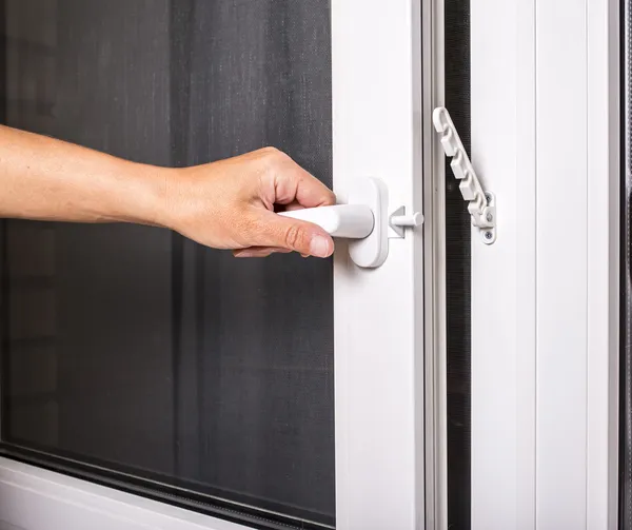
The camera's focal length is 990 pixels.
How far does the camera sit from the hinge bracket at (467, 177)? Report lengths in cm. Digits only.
96

